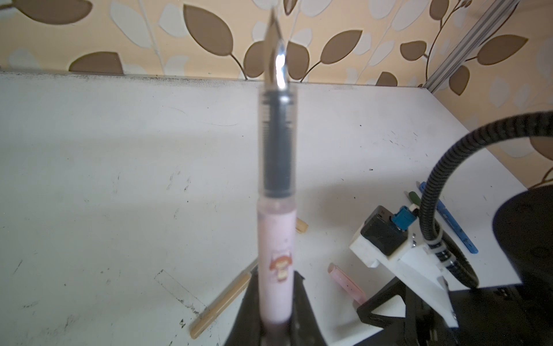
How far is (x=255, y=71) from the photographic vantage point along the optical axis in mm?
508

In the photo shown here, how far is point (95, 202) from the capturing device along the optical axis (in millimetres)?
262

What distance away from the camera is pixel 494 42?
0.563 m

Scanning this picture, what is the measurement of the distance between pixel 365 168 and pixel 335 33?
333 millimetres

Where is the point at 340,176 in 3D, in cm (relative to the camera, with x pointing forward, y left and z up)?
(37.8, -12.7, -0.6)

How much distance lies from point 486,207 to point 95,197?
72.2 centimetres

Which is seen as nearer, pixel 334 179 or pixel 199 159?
pixel 199 159

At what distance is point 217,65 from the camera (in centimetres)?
47.3

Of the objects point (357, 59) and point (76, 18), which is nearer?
point (76, 18)

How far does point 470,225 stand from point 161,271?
1.784 ft

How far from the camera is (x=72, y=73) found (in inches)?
15.30

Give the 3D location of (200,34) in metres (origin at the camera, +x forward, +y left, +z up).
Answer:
(0.414, 0.163, 0.278)

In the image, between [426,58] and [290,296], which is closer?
[290,296]

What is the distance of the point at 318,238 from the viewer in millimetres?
300

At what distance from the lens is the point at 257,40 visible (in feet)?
1.486

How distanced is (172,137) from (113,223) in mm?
155

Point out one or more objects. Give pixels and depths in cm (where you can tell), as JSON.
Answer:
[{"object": "green pen", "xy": [414, 198], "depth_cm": 37.5}, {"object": "pale pink pen", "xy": [276, 254]}]

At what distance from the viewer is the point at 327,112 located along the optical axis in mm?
483
